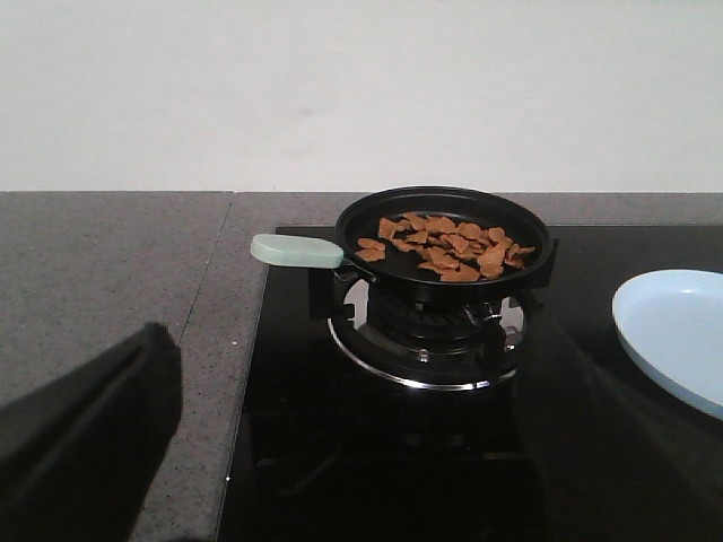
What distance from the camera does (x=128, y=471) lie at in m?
0.08

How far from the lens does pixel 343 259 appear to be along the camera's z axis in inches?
15.94

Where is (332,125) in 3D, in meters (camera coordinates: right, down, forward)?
(-0.036, -0.145, 0.668)

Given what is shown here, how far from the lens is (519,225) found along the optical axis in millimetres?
464

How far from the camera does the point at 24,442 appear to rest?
6.6cm

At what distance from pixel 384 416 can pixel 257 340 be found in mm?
128

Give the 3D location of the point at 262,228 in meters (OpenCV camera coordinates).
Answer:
(-0.112, -0.019, 0.620)

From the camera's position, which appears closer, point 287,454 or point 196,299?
point 287,454

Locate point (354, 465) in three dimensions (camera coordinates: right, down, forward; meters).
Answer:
(-0.005, 0.136, 0.343)

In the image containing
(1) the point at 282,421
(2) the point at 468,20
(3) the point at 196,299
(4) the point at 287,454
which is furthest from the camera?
(2) the point at 468,20

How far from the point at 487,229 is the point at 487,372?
0.13 meters

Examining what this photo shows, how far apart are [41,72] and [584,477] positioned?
701mm

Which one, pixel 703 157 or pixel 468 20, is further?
pixel 703 157

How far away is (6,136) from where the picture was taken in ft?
2.14

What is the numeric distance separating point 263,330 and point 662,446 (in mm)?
407

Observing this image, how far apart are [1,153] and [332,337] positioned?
0.49m

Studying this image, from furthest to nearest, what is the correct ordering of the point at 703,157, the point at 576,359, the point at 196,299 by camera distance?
1. the point at 703,157
2. the point at 196,299
3. the point at 576,359

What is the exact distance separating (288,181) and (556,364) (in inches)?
24.75

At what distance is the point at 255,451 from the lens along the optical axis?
0.35m

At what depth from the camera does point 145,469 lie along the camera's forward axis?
8.5 cm

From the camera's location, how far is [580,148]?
697 millimetres

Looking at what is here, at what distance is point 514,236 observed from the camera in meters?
0.46

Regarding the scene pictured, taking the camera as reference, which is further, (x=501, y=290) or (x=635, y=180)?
(x=635, y=180)
